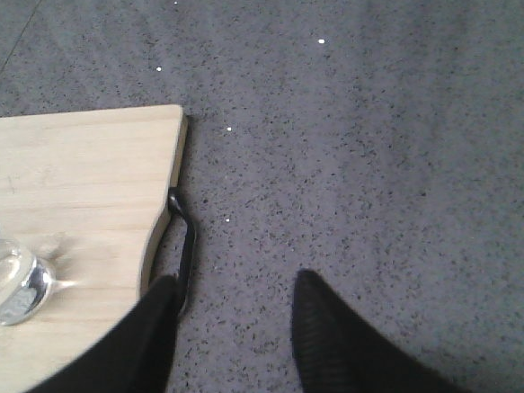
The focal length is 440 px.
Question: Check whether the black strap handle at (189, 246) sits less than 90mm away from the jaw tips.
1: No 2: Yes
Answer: 1

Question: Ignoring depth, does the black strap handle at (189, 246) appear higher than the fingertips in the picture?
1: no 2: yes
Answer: 2

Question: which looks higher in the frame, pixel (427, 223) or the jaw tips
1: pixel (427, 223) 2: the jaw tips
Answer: 1

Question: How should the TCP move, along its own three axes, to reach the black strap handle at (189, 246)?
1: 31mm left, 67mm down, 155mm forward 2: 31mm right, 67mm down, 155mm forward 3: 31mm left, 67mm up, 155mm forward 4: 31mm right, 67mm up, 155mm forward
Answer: 1

